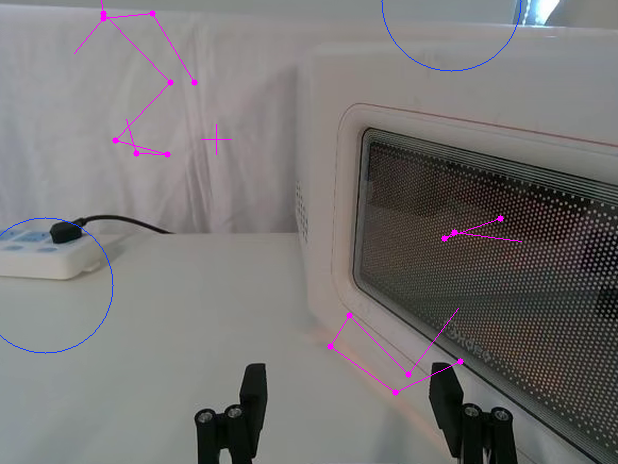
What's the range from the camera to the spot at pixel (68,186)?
About 0.650 meters
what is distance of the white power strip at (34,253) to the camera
About 0.481 meters
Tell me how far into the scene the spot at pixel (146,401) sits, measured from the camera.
About 0.311 meters
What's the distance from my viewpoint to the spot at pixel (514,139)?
About 0.189 meters
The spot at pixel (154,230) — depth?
About 0.647 meters
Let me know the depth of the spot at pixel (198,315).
About 0.421 meters
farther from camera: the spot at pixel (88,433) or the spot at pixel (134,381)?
The spot at pixel (134,381)
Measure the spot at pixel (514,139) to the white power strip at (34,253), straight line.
About 0.501 meters
